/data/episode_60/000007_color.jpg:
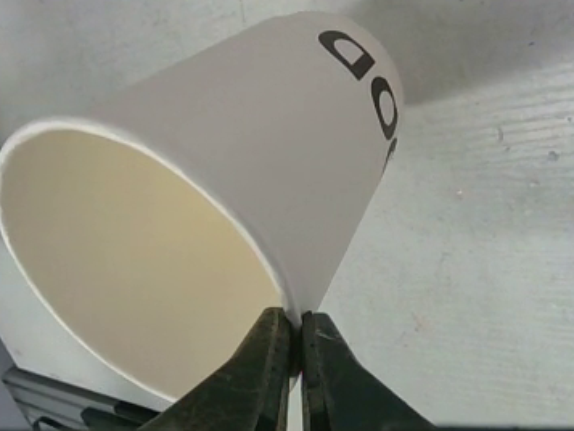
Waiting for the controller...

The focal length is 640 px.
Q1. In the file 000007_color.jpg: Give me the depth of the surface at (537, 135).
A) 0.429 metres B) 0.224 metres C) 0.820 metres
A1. B

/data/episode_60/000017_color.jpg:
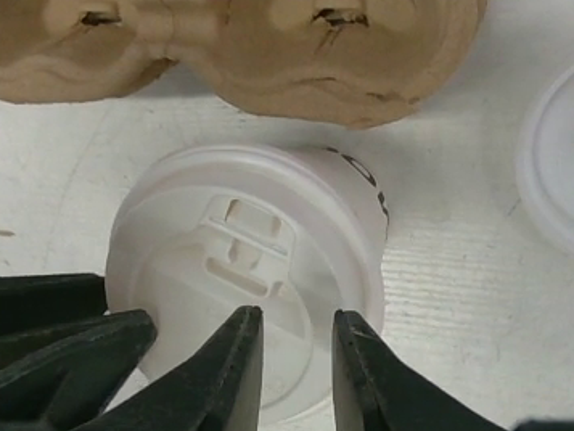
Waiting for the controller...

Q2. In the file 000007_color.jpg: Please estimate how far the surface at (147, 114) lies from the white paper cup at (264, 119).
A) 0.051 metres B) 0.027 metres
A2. B

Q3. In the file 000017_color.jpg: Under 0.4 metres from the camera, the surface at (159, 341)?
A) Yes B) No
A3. A

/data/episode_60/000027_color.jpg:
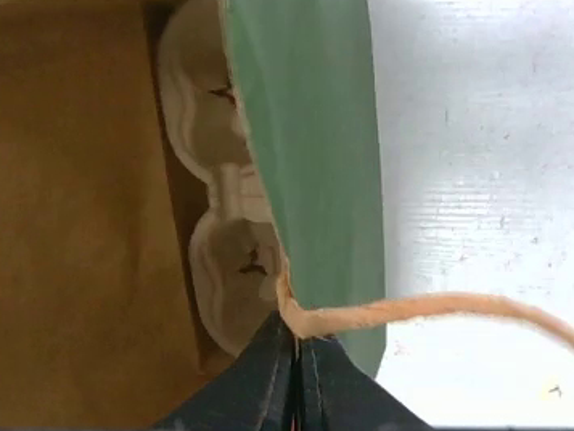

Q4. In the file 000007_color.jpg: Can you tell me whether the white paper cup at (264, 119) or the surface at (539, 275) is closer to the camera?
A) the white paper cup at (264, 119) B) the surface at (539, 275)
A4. A

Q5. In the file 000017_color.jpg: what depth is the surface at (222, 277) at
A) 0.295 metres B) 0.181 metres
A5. B

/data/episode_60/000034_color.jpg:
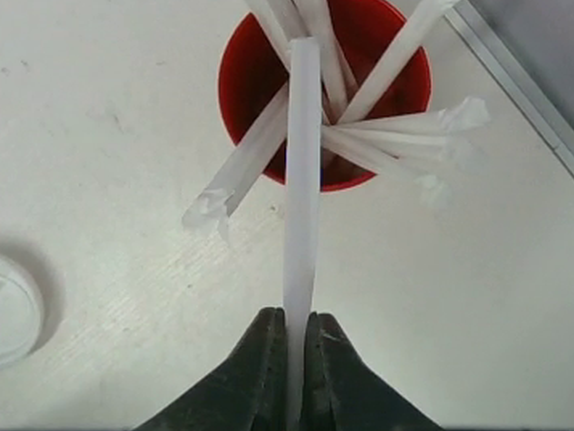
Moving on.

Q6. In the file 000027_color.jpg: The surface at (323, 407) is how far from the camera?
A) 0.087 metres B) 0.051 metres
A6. A

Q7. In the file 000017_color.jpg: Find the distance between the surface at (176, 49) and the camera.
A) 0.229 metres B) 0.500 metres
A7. A

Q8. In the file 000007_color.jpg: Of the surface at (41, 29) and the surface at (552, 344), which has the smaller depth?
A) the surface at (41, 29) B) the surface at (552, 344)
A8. B

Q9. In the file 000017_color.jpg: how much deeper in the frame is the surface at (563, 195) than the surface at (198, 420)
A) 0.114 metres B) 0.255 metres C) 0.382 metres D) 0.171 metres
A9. D

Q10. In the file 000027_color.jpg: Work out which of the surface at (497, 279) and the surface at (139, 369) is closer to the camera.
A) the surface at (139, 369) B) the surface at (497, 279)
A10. A

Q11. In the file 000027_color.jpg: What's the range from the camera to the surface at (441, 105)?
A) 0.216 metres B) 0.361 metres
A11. B

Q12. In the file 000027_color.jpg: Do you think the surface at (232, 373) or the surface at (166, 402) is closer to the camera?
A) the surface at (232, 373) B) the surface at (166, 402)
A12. A

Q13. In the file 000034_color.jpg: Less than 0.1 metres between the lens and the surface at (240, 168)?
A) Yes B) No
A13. B

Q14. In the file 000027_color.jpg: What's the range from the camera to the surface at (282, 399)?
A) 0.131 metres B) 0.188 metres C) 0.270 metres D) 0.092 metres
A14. D

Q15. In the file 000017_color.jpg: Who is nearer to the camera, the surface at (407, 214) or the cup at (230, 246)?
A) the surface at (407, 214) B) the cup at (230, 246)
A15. B

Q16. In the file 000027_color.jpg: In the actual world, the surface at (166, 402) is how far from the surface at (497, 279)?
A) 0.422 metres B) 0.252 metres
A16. B

